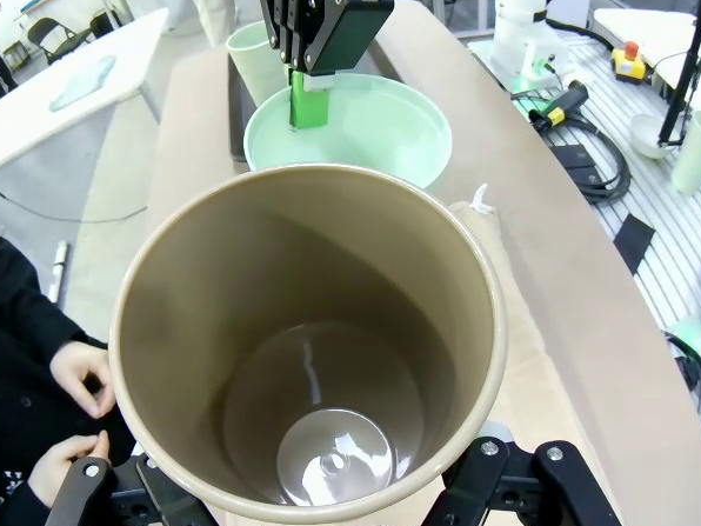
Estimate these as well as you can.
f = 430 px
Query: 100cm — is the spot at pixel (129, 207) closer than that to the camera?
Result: no
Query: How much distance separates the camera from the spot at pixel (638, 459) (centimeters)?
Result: The z-distance from the camera to the spot at pixel (638, 459) is 31.9cm.
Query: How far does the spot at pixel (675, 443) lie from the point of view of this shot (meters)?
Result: The range from the camera to the spot at pixel (675, 443) is 0.316m.
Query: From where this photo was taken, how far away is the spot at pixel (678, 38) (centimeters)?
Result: In this image, the depth of the spot at pixel (678, 38) is roughly 84.1cm.
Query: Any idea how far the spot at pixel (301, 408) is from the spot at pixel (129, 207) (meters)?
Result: From the spot at pixel (301, 408) to the spot at pixel (129, 207) it is 2.146m.
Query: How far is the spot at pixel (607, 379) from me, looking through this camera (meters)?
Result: The spot at pixel (607, 379) has a depth from the camera of 0.370m.
